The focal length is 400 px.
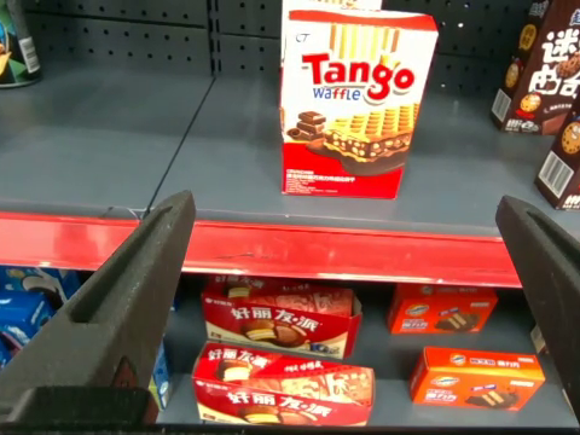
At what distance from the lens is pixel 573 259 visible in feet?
0.299

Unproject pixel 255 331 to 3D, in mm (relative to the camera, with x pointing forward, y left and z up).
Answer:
(627, 53, -178)

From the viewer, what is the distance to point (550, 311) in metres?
0.092

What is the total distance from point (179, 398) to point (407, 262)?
433 millimetres

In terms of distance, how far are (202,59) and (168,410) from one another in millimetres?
473

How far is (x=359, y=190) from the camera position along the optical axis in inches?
12.61

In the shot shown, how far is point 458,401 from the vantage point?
1.899ft

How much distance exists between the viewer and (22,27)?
16.90 inches

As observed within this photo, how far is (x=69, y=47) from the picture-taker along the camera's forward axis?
1.657ft

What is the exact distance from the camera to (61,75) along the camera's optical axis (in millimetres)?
486

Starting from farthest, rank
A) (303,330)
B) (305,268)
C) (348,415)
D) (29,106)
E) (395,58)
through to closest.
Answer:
(303,330), (348,415), (29,106), (305,268), (395,58)

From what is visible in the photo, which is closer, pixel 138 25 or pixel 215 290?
pixel 138 25

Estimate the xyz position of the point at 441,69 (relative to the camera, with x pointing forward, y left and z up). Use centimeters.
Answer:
(49.5, -19.4, 18.9)

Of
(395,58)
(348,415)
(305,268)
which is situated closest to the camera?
(395,58)

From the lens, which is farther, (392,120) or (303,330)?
(303,330)

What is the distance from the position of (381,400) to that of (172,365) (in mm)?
320

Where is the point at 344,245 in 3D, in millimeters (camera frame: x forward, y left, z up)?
(303, -42, -22)

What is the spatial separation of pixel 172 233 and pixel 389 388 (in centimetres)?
59.4

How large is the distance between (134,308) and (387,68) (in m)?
0.230

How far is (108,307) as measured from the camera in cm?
8.2

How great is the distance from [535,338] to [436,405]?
0.228 m

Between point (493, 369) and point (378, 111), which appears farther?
point (493, 369)

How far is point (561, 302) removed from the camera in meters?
0.087
